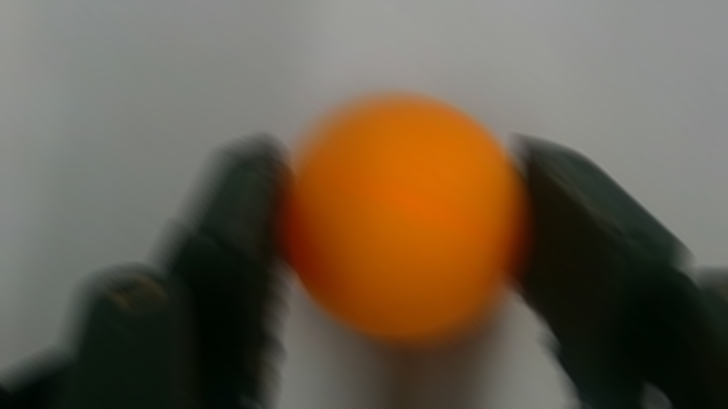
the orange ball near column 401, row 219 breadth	3.4 cm
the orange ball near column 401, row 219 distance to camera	7.6 cm
